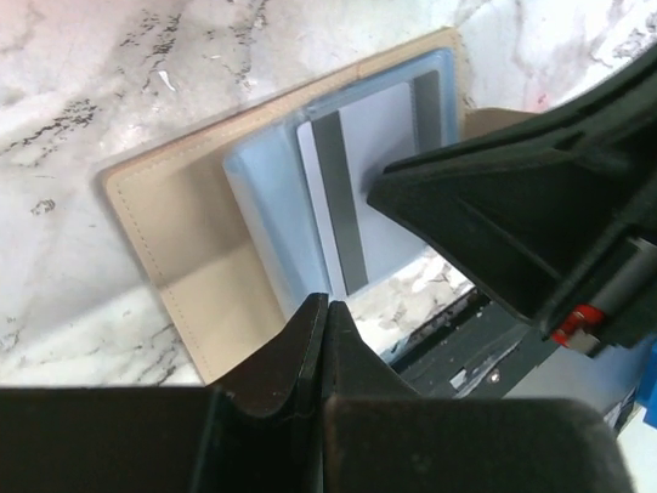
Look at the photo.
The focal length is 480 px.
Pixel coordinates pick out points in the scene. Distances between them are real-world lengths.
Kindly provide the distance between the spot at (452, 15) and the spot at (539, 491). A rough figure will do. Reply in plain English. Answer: Measured point to point, the spot at (452, 15) and the spot at (539, 491) are 21 cm apart.
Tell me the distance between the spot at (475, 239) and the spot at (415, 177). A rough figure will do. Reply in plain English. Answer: The estimated distance from the spot at (415, 177) to the spot at (475, 239) is 3 cm.
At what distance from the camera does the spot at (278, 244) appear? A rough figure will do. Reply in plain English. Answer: The z-distance from the camera to the spot at (278, 244) is 18 cm.
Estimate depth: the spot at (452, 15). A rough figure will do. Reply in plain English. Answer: Along the camera's viewing axis, the spot at (452, 15) is 21 cm out.
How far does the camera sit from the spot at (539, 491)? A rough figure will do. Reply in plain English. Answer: The spot at (539, 491) has a depth from the camera of 3 cm.
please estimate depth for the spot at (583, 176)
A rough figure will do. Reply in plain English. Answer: In camera coordinates, the spot at (583, 176) has a depth of 14 cm.
